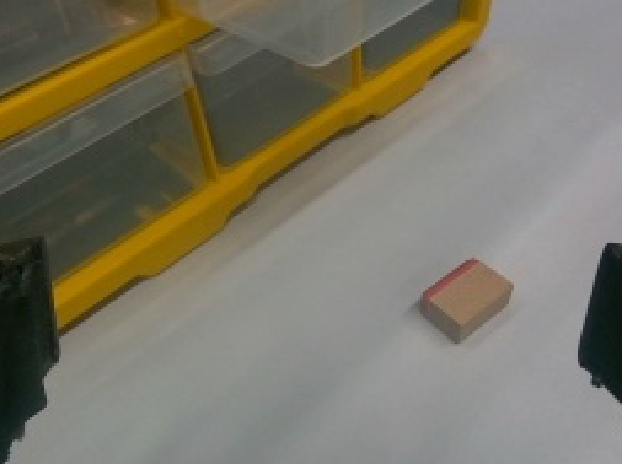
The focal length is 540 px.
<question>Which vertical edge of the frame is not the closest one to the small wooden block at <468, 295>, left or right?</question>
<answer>left</answer>
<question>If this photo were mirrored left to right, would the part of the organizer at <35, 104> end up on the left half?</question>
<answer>no</answer>
